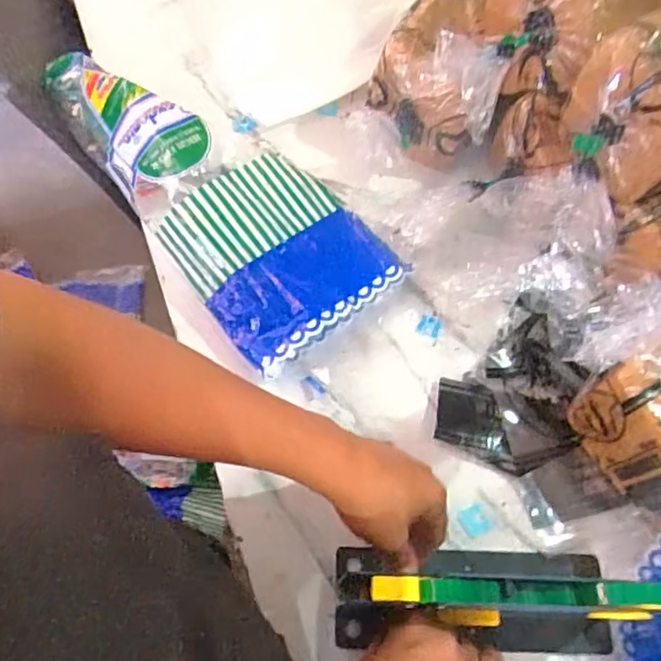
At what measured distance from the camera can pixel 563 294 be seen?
0.521m

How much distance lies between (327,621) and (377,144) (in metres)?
0.417

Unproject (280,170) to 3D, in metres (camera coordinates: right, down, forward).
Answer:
(-0.049, -0.157, 0.584)

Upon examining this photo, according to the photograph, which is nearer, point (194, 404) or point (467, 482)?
point (194, 404)

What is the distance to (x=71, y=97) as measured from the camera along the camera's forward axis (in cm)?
63.2

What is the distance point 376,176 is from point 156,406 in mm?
402

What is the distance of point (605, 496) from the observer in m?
0.511

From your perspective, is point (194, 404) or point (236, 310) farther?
point (236, 310)

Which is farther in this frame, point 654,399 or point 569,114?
point 569,114

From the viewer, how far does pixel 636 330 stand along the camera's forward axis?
40.5 centimetres

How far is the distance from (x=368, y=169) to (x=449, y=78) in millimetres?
146

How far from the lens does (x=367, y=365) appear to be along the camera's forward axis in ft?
1.831

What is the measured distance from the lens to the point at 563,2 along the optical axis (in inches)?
20.50

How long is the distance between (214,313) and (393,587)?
29.9 cm

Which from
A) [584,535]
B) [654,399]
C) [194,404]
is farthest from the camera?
[584,535]

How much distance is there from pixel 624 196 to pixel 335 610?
420 mm

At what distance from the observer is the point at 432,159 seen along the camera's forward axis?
616 mm

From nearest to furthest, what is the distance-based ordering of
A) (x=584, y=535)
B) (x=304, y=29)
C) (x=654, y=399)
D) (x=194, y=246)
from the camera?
1. (x=654, y=399)
2. (x=584, y=535)
3. (x=194, y=246)
4. (x=304, y=29)

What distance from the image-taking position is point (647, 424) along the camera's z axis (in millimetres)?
444

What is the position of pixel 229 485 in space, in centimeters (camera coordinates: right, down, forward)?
(-8.6, 13.1, 50.4)

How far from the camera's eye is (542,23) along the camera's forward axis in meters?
0.533

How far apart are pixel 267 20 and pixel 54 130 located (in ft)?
0.979

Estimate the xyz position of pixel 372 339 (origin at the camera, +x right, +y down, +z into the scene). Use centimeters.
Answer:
(4.0, 0.8, 57.3)
